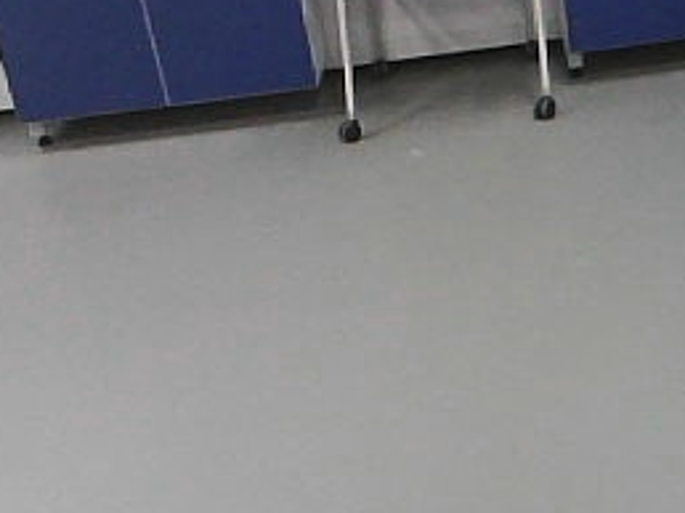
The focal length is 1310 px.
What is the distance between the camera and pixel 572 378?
6.670 ft

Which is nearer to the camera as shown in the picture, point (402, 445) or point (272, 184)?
point (402, 445)

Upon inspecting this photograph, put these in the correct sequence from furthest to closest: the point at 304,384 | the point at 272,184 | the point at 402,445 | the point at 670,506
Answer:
1. the point at 272,184
2. the point at 304,384
3. the point at 402,445
4. the point at 670,506

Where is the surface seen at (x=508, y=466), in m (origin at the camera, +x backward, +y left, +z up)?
(-1.855, -0.236, -0.302)

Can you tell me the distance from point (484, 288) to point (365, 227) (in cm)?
43.5

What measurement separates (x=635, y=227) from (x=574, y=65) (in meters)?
0.993

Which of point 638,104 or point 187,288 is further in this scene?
point 638,104

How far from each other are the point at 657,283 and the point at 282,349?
66.8cm

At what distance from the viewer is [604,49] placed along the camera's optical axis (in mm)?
3338

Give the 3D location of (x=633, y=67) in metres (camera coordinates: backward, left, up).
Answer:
(-3.375, -0.758, 0.494)

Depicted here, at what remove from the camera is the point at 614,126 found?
9.844 ft

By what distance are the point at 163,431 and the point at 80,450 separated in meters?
0.130

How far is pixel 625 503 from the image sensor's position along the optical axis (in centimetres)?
172.2

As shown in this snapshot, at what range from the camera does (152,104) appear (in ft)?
11.392

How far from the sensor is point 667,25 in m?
3.295

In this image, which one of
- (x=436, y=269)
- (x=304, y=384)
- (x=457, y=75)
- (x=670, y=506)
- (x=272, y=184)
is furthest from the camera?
(x=457, y=75)

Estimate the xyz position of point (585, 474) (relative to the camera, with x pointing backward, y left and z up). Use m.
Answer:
(-1.797, -0.338, -0.305)

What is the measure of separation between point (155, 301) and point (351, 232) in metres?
0.420

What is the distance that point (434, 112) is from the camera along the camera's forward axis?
330.5 centimetres

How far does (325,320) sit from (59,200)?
106.7cm

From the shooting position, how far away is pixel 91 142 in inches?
141.03

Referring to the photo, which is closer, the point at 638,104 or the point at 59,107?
the point at 638,104

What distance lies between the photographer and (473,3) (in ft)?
11.901
